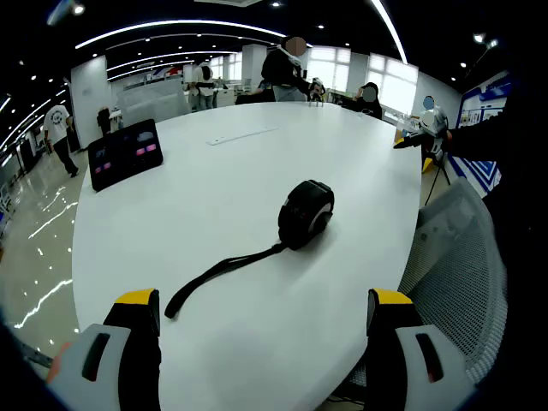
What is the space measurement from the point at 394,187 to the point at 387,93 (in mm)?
5702

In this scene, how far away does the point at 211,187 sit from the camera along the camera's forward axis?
35.8 centimetres

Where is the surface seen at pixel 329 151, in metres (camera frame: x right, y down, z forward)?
(0.196, -0.187, 0.554)

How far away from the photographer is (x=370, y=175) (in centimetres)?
45.7

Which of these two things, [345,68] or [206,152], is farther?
[345,68]

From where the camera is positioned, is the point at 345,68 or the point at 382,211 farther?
the point at 345,68

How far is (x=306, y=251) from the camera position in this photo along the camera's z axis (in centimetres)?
25.7

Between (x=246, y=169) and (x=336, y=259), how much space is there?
28.8 cm

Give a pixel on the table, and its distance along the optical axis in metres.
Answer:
(213, 172), 0.405 metres

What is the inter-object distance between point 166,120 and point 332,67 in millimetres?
6231

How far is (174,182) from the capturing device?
14.43 inches

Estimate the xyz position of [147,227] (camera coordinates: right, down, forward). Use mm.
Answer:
(-213, 32, 265)

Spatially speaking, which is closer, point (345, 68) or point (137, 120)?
point (137, 120)

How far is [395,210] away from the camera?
34.5 centimetres

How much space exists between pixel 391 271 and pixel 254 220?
244 millimetres

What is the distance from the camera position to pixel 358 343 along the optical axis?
0.504ft

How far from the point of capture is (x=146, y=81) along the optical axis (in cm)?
411.9

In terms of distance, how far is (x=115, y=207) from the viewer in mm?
292
